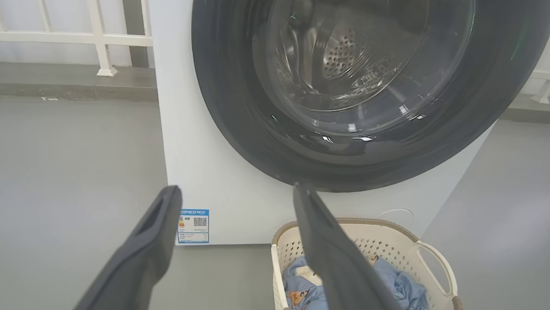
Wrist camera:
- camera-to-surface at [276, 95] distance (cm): 42.1
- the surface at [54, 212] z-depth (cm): 61.9
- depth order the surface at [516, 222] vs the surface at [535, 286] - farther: surface at [516, 222]
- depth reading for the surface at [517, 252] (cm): 74.1
